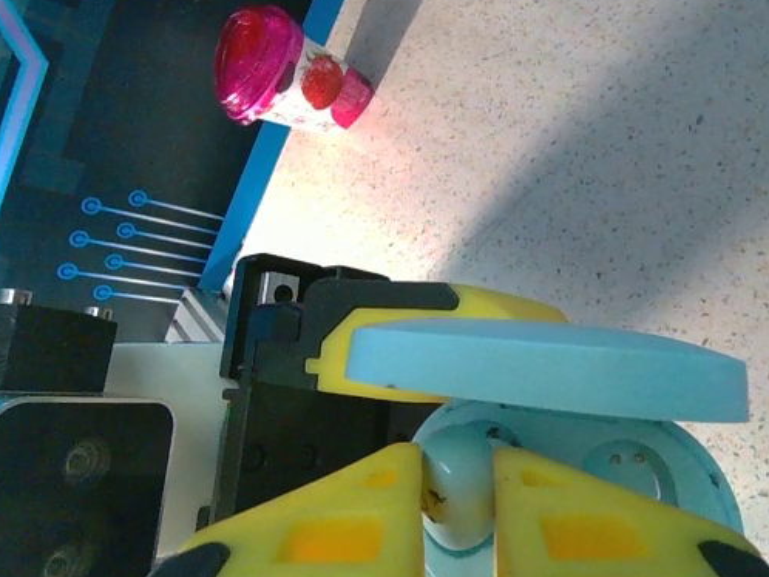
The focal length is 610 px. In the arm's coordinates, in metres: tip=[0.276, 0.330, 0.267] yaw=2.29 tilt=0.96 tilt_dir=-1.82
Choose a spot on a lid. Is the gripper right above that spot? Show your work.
Lid: pixel (255, 47)
Going straight down, the gripper lands at: (460, 478)
Gap right in the image: about -0.304 m
Gap up in the image: about 0.290 m
Image right, in the arm's axes = (cos(yaw), sin(yaw)) = (cos(2.29), sin(2.29)) = (-0.659, 0.752)
Image up, in the arm's axes = (-sin(yaw), cos(yaw)) = (-0.752, -0.659)
Move = gap right * image right + gap up * image up = -0.304 * (-0.659, 0.752) + 0.290 * (-0.752, -0.659) = (-0.018, -0.420) m
Goal = tip + move = (0.276, 0.330) + (-0.018, -0.420) = (0.258, -0.090) m
Length of the move = sqrt((-0.018)^2 + (-0.420)^2) = 0.420 m
Lined up (within 0.02 m)? 0.420 >= 0.02, so no
